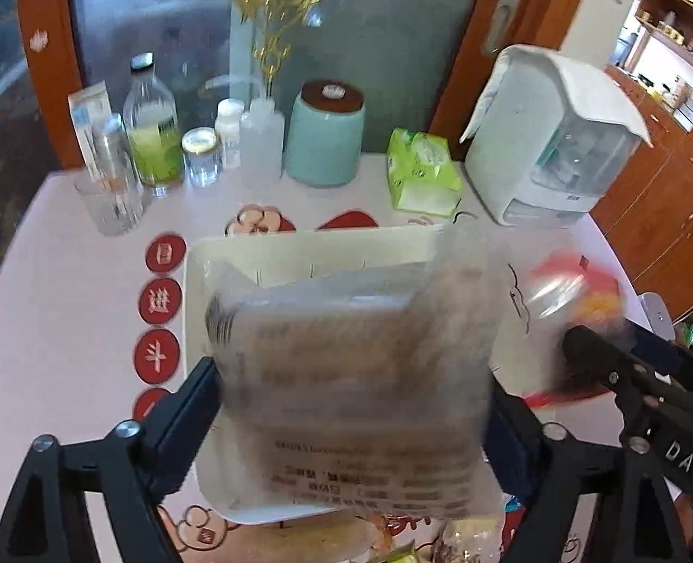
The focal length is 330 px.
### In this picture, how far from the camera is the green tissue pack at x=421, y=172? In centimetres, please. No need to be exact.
45cm

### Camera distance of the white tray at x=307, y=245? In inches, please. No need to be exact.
13in

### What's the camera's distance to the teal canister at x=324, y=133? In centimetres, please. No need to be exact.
41cm

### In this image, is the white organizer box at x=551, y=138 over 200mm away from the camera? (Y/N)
Y

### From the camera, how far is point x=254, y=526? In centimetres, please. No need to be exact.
24cm

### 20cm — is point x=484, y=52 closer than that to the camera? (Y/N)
N

